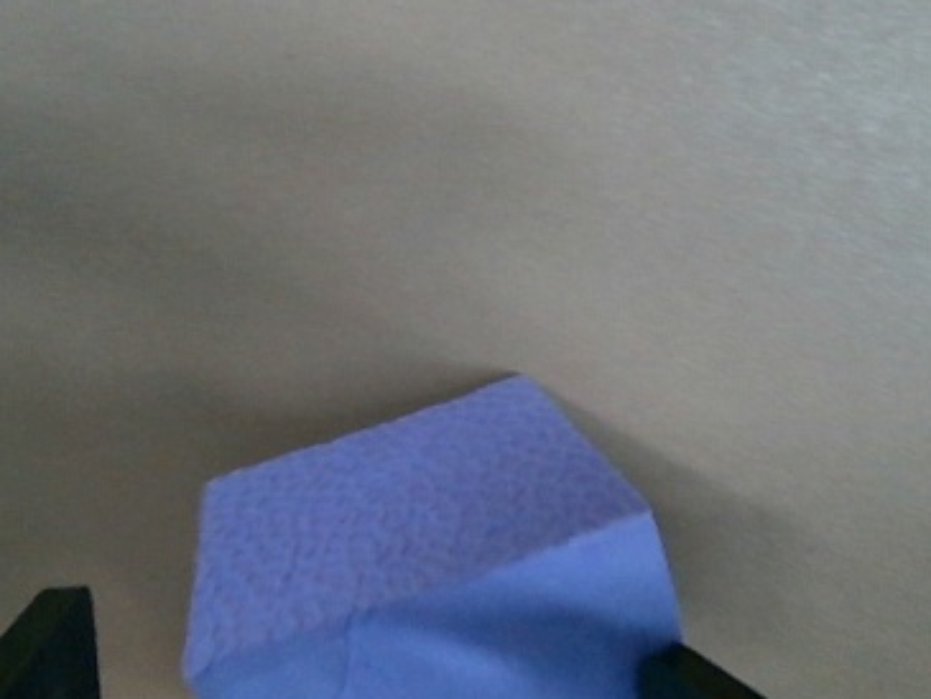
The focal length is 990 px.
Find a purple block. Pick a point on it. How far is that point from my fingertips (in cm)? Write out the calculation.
Where the fingertips would meet: pixel (387, 600), depth ≈ 16.4 cm
Purple block: pixel (432, 600), depth ≈ 12.3 cm
Forward = object depth − fingertip depth = 12.3 − 16.4 = -4.1 cm
Right of the fingertips ≈ 0.8 cm
Down from the fingertips ≈ -1.5 cm
Total distance = √(forward² + right² + down²) = √((-4.1)² + 0.8² + (-1.5)²) = 4.4 cm
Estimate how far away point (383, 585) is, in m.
0.12
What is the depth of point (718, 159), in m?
0.17
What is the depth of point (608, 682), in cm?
13.1
